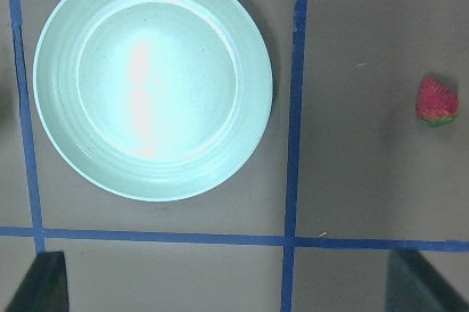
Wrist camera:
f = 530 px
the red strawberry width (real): 3 centimeters
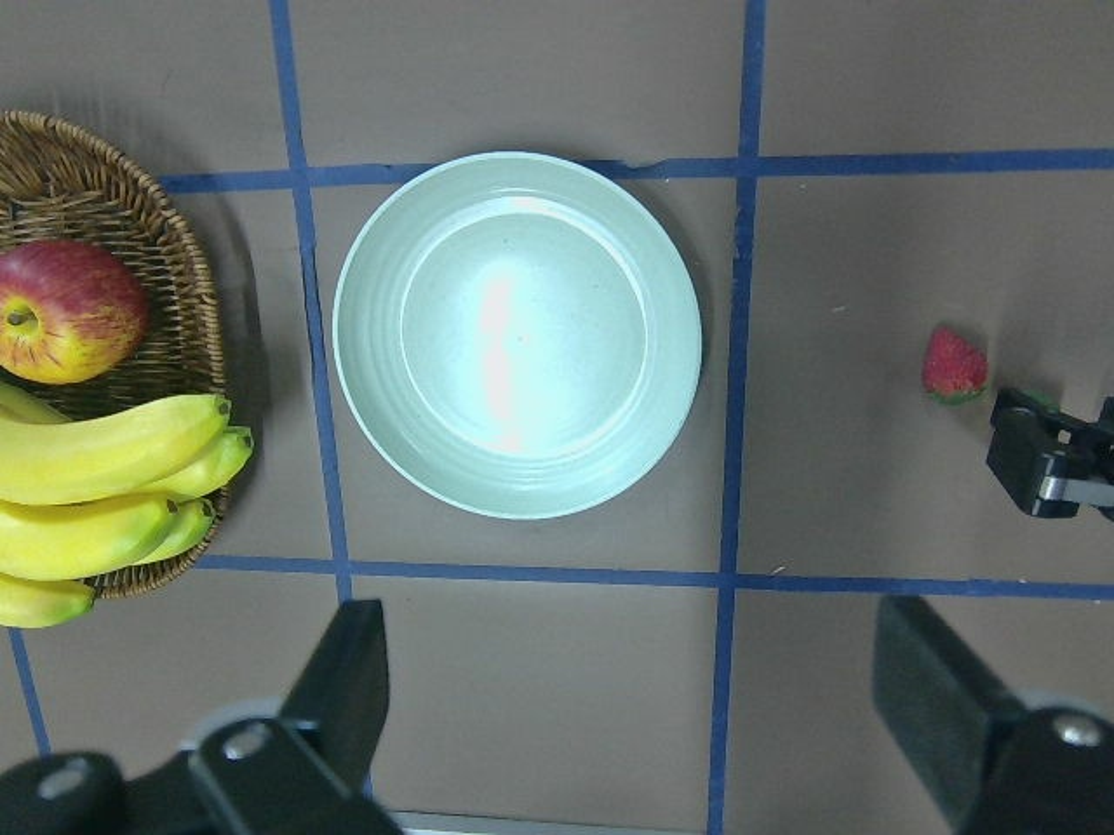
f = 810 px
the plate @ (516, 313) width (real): 20 centimeters
